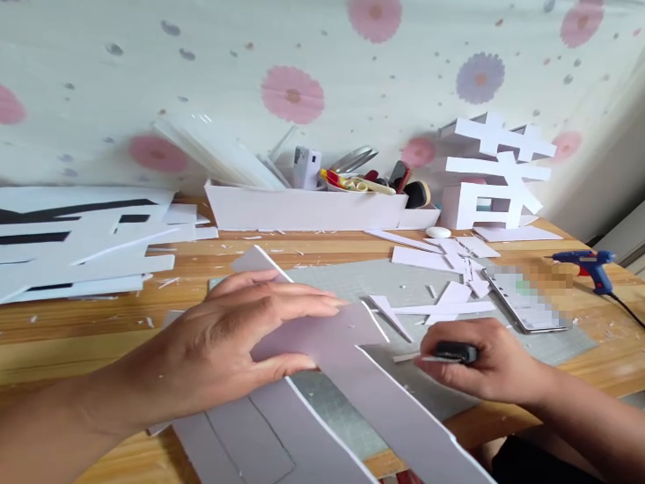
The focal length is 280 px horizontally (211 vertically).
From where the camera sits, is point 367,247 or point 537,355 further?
point 367,247

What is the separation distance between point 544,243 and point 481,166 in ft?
0.94

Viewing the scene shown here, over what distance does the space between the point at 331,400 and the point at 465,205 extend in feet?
1.63

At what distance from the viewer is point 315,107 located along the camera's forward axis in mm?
529

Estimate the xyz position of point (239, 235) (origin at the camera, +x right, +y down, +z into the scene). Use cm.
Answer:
(-12.7, -1.2, 51.4)

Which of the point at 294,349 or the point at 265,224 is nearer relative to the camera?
the point at 294,349

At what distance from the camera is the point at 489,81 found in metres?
0.48

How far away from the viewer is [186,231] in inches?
17.60

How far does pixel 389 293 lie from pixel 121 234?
1.139 feet

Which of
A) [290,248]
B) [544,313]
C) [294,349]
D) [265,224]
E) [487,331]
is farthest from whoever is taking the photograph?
[265,224]

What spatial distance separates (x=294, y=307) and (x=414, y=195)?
0.41m

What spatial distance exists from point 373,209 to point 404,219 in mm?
74

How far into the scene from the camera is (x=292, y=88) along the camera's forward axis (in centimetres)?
50.9

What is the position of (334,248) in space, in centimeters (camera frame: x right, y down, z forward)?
(2.0, 1.5, 48.0)

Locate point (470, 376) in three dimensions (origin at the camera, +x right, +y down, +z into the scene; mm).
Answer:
(91, 115, 147)

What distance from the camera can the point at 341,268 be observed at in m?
0.42

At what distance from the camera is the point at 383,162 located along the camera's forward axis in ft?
1.93

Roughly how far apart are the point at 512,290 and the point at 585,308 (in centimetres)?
14.0

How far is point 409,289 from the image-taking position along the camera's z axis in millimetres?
378

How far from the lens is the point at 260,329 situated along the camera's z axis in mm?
154

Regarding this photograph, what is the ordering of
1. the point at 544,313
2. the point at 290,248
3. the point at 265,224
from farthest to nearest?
the point at 265,224
the point at 290,248
the point at 544,313

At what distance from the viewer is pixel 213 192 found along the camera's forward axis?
1.539 feet

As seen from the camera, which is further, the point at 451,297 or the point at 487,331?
the point at 451,297
